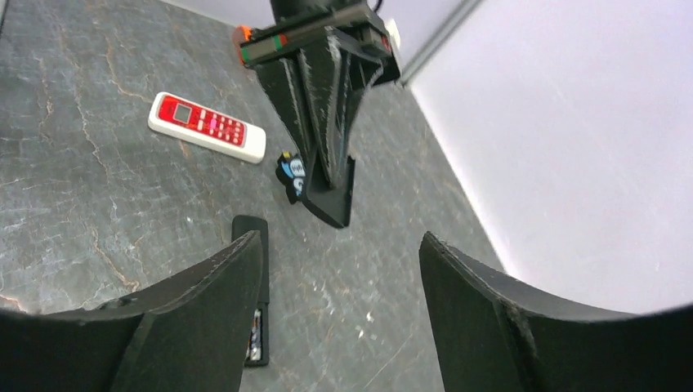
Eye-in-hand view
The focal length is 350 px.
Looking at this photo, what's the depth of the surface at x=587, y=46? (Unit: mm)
About 590 millimetres.
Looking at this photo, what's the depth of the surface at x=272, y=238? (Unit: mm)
About 398 millimetres.
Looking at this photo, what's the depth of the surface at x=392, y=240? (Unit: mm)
About 513 millimetres.
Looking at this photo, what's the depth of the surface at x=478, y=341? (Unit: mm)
About 85 millimetres.
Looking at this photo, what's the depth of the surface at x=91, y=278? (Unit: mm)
About 281 millimetres.
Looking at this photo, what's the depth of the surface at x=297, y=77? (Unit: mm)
About 200 millimetres.
